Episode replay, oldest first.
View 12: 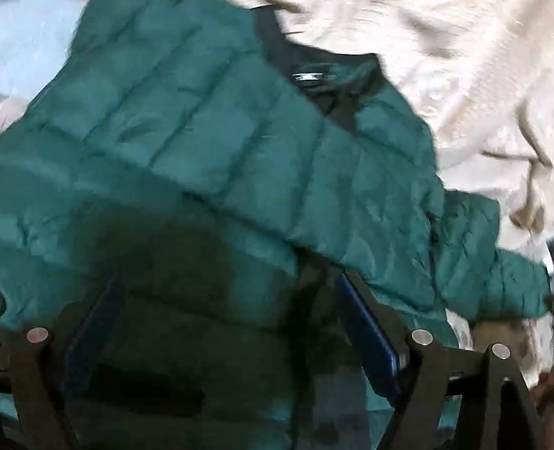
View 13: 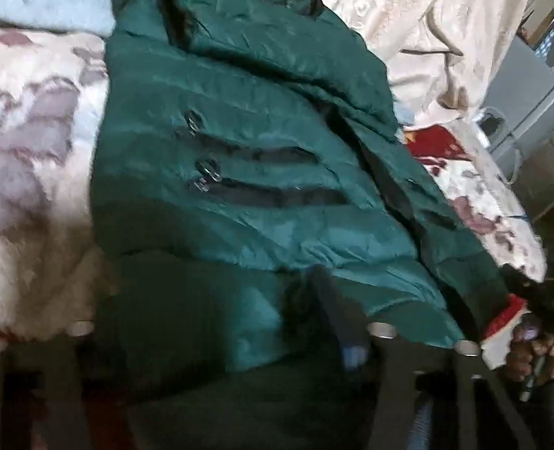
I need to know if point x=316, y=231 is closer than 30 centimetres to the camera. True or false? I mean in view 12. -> true
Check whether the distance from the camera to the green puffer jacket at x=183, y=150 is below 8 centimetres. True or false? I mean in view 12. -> false
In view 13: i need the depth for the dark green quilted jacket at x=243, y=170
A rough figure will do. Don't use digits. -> seventeen centimetres
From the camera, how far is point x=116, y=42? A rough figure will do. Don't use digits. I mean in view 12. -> twenty centimetres
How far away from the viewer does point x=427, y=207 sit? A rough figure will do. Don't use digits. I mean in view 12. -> thirty-eight centimetres
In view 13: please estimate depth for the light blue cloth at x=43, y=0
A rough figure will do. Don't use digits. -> eighteen centimetres
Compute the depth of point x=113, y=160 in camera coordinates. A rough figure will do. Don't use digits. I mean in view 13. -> thirteen centimetres
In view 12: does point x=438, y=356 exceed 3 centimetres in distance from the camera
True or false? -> true
